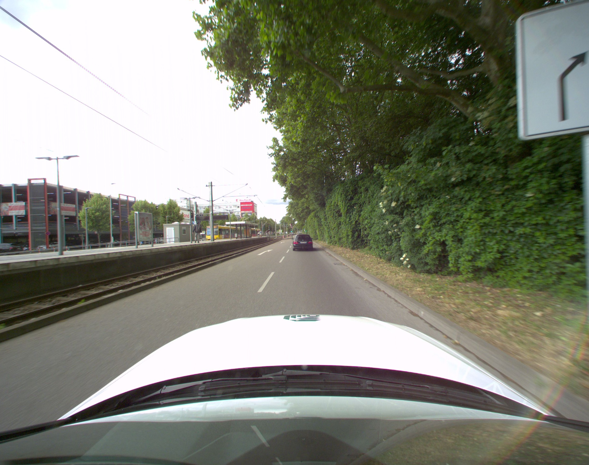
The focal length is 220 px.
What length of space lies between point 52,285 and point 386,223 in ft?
38.5

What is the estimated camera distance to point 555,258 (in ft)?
14.7

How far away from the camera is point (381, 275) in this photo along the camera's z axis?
6.92 metres

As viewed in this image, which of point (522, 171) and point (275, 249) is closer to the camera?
point (522, 171)

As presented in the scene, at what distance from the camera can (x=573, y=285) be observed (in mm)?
4163

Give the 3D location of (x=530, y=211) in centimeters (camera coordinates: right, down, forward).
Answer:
(497, -41, 472)

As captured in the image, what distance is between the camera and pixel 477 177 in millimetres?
5238

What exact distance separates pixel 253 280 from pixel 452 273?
19.6ft

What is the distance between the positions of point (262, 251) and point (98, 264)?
37.8 feet

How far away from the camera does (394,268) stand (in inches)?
311

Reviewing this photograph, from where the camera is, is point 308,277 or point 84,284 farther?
point 84,284

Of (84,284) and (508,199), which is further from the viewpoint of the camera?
(84,284)

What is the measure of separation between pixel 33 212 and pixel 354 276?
175 feet

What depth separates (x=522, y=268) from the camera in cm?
470

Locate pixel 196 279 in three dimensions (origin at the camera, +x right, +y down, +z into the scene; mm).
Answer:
(-3520, 1659, 7628)

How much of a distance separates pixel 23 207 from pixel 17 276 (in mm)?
46518

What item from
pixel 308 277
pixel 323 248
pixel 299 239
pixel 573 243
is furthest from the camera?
pixel 323 248

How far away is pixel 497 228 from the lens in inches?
196

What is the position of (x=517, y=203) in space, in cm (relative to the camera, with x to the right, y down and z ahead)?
(471, -58, 475)

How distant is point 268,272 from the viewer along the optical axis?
8.57 meters

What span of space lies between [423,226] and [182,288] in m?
7.11

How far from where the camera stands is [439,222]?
583cm

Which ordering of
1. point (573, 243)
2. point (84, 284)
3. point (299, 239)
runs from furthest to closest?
1. point (299, 239)
2. point (84, 284)
3. point (573, 243)
